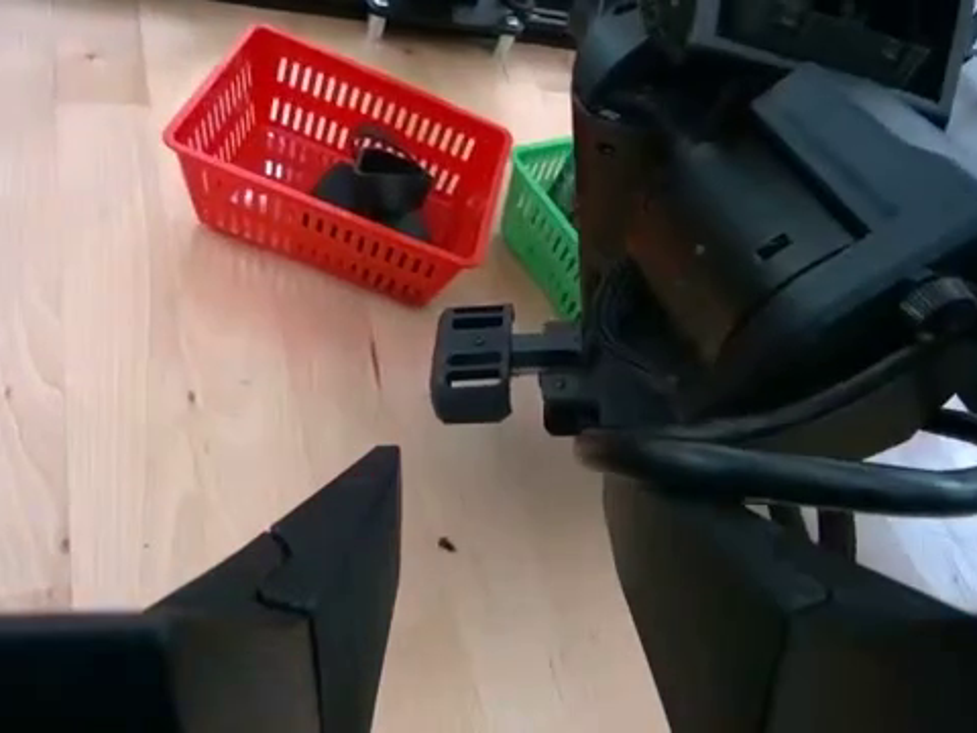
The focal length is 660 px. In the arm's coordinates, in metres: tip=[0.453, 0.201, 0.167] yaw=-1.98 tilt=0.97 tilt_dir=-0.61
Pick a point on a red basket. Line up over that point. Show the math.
Red basket: at (263, 125)
Going straight down, the gripper lands at: (344, 661)
Offset right in the image ≈ -0.074 m
Offset up in the image ≈ 0.285 m
Image right, in the arm's axes = (cos(yaw), sin(yaw)) = (cos(-1.98), sin(-1.98)) = (-0.398, -0.917)
Image up, in the arm's axes = (-sin(yaw), cos(yaw)) = (0.917, -0.398)
Move = offset right × image right + offset up × image up = -0.074 × (-0.398, -0.917) + 0.285 × (0.917, -0.398) = (0.291, -0.046) m
Target = tip + move = (0.453, 0.201) + (0.291, -0.046) = (0.744, 0.155) m
Length of the move = √(0.291² + (-0.046)²) = 0.295 m
Lined up already (within 0.02 m)? 0.295 ≥ 0.02, so no
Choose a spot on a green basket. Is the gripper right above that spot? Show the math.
Green basket: at (540, 235)
Going straight down, the gripper lands at: (344, 661)
Offset right in the image ≈ 0.088 m
Offset up in the image ≈ 0.226 m
Image right, in the arm's axes = (cos(yaw), sin(yaw)) = (cos(-1.98), sin(-1.98)) = (-0.398, -0.917)
Image up, in the arm's axes = (-sin(yaw), cos(yaw)) = (0.917, -0.398)
Move = offset right × image right + offset up × image up = 0.088 × (-0.398, -0.917) + 0.226 × (0.917, -0.398) = (0.172, -0.171) m
Target = tip + move = (0.453, 0.201) + (0.172, -0.171) = (0.625, 0.030) m
Length of the move = √(0.172² + (-0.171)²) = 0.243 m
Lined up (within 0.02 m)? 0.243 ≥ 0.02, so no
